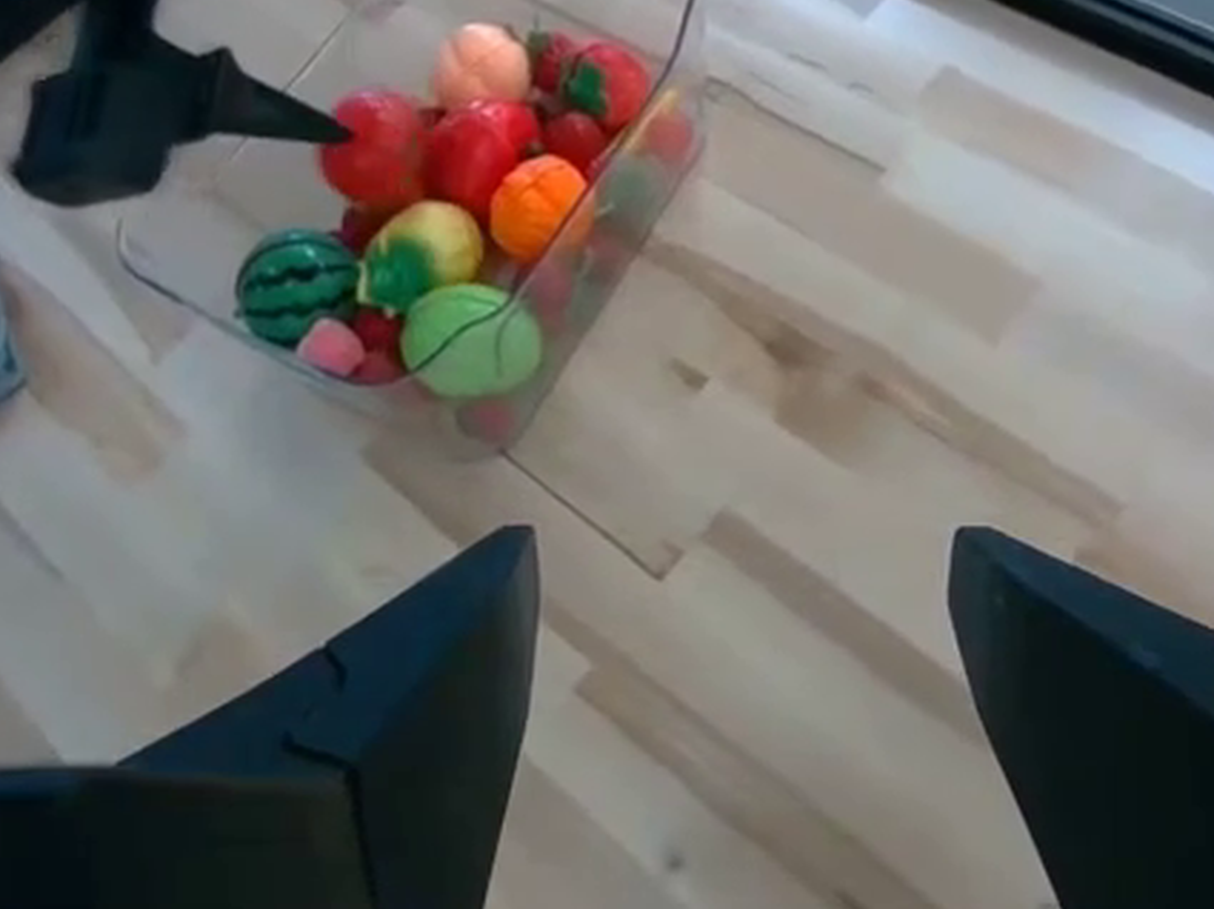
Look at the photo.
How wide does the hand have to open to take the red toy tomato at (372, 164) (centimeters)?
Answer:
4.6
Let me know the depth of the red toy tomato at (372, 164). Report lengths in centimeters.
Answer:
44.2
